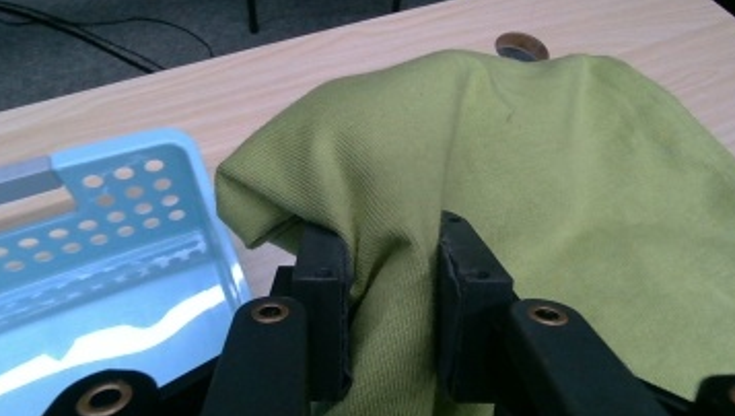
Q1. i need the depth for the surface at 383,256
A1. roughly 88 mm

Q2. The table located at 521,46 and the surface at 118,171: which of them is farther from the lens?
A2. the table located at 521,46

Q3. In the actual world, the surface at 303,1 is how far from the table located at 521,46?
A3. roughly 1186 mm

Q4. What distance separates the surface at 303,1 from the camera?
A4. roughly 1438 mm

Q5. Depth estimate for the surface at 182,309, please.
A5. roughly 257 mm

